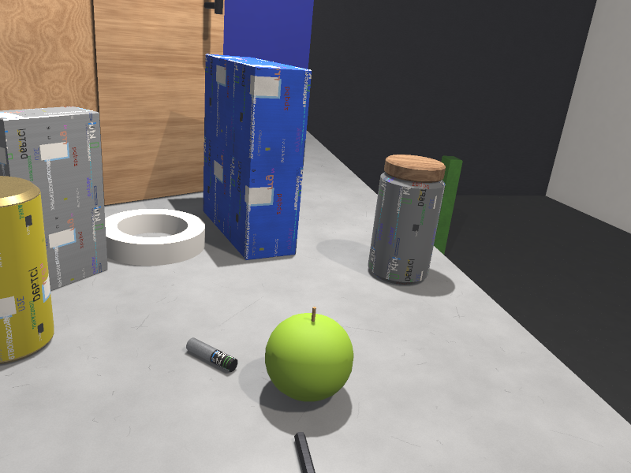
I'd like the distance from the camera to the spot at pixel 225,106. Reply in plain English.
From where the picture was taken, the spot at pixel 225,106 is about 58.6 centimeters away.
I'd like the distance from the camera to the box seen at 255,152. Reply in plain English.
From where the picture was taken, the box seen at 255,152 is about 53.1 centimeters away.
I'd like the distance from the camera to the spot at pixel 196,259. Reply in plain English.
From where the picture was taken, the spot at pixel 196,259 is about 56.2 centimeters away.
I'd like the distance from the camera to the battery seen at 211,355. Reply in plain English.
From where the picture was taken, the battery seen at 211,355 is about 38.6 centimeters away.
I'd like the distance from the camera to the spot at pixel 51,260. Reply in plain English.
From where the picture was taken, the spot at pixel 51,260 is about 46.1 centimeters away.
